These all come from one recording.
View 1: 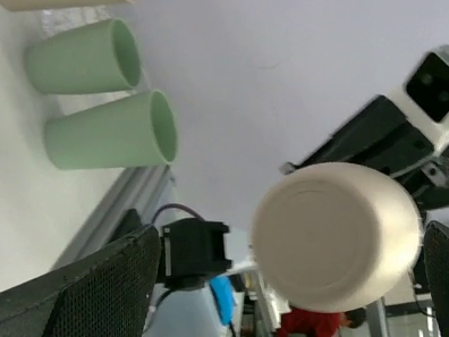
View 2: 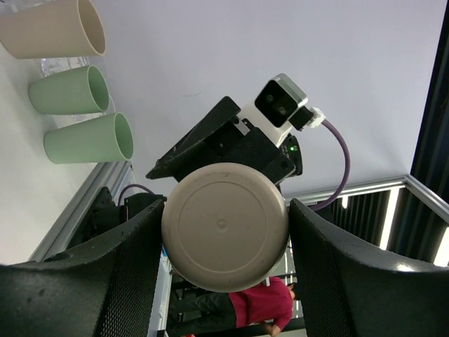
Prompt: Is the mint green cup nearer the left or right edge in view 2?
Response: Left

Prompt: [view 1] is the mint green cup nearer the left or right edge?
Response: Left

